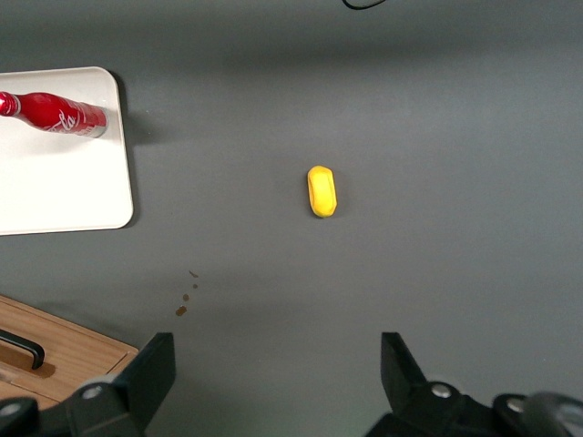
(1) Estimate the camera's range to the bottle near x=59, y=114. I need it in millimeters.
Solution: Maybe 469 mm.
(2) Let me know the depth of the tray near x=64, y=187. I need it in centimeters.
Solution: The depth is 60.1 cm.
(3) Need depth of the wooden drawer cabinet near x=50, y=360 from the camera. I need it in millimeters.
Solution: Maybe 534 mm.
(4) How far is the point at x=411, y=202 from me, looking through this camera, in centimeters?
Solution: Roughly 59.3 cm.
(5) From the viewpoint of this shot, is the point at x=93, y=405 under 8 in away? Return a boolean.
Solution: True
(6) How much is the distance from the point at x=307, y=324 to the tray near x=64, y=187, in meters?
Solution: They're about 0.487 m apart.
